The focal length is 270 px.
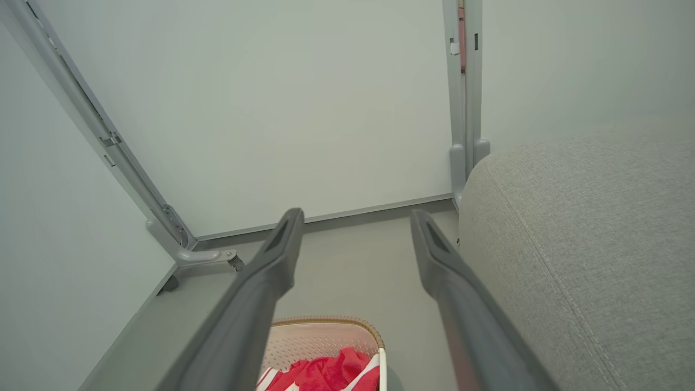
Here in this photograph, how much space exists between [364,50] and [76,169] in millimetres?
757

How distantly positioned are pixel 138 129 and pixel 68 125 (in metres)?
0.166

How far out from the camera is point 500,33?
1.934 feet

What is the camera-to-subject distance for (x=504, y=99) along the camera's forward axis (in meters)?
0.665

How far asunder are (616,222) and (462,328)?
0.301m

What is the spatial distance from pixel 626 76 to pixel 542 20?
26.6 cm

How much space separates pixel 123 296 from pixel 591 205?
3.225ft

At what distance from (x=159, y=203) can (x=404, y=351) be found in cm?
87.8

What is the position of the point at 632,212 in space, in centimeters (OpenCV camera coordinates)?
(28.3, 1.6, 25.3)

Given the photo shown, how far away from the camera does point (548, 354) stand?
22.8 centimetres

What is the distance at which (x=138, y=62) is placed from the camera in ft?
2.194

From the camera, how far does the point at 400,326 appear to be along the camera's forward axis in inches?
23.22

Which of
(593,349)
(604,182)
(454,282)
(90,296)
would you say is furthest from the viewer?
(90,296)

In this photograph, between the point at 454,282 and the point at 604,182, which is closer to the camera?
the point at 454,282

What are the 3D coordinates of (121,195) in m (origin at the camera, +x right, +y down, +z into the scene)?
(-0.630, -0.003, 0.724)

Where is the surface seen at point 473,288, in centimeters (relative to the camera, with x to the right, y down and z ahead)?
(3.4, 2.5, 7.2)

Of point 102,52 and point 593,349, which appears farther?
point 102,52

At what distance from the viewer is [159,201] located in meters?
0.887

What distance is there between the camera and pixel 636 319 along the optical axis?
0.190 metres

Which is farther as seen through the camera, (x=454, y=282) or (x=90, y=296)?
(x=90, y=296)

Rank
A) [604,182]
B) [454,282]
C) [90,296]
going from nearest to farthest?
[454,282], [604,182], [90,296]

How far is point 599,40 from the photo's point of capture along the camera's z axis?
22.64 inches

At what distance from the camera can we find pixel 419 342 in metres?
0.549
